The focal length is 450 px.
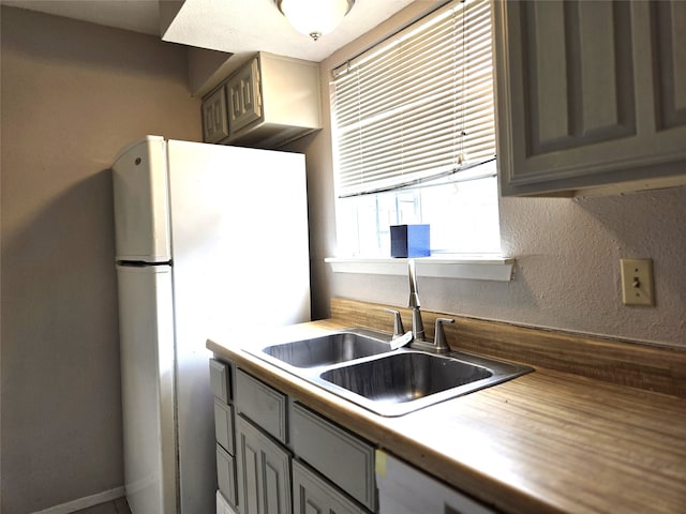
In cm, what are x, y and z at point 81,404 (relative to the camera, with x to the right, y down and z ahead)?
(-137, 78, 237)

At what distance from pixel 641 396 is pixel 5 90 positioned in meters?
2.89

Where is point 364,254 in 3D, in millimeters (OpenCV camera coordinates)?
(103, -13, 2104)

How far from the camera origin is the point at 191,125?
272 centimetres

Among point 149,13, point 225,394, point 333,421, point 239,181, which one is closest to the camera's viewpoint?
point 333,421

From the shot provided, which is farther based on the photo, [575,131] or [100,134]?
[100,134]

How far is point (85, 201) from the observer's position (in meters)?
2.41

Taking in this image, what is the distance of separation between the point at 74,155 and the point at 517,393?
2.41 m

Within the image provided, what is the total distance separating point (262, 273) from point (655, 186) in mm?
1493

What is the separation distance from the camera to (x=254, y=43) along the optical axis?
1.96 metres

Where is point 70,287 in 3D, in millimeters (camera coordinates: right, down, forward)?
(-1433, 160, 2365)

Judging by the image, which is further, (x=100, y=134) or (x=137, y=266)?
(x=100, y=134)

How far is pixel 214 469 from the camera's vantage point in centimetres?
188

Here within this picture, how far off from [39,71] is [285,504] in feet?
7.88

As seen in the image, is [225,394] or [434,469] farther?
[225,394]

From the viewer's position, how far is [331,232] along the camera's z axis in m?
2.20

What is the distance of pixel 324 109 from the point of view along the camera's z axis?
87.0 inches

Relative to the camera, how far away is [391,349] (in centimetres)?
156

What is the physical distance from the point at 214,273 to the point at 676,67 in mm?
1631

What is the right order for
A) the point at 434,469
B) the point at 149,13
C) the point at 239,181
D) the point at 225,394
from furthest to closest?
the point at 149,13, the point at 239,181, the point at 225,394, the point at 434,469

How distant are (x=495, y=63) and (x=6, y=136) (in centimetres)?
236

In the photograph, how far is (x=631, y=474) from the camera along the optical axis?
2.30 feet

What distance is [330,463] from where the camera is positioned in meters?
1.10
